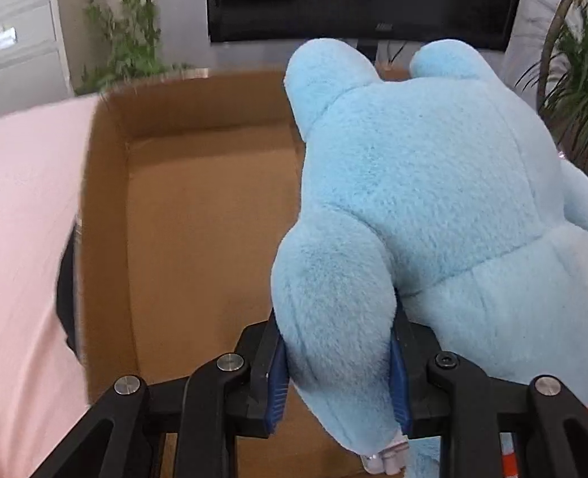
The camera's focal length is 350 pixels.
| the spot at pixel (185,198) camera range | 29 centimetres |
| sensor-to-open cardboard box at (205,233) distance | 28 centimetres |
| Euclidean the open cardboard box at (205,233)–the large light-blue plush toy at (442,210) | 22 centimetres |
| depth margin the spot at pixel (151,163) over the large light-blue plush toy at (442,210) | 20 centimetres |
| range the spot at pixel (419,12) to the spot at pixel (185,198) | 106 centimetres |
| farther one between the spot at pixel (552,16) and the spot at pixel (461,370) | the spot at pixel (552,16) |
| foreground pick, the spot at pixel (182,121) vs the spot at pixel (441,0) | the spot at pixel (182,121) |
